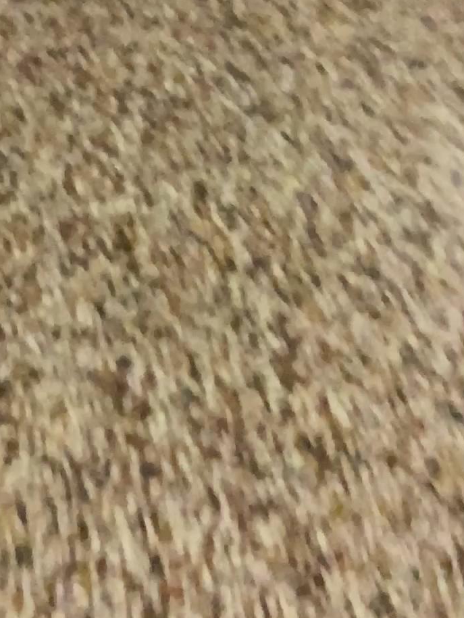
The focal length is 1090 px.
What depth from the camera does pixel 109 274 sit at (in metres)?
1.54

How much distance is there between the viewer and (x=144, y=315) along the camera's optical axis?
149cm

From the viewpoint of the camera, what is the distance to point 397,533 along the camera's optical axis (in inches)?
49.4

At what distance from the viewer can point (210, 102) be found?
1750 mm

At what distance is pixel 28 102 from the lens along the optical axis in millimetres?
1801

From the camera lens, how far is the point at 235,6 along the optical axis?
6.24 ft

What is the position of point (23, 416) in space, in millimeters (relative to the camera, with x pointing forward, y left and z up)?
(1402, 269, -138)

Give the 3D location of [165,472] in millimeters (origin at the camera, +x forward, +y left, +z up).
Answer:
(1333, 82, -196)

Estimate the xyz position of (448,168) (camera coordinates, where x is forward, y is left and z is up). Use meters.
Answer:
(1.60, -0.32, 0.21)

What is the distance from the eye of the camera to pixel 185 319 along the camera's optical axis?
4.84ft

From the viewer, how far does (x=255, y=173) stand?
1.64 metres

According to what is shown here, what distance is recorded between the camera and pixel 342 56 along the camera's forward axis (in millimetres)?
1784
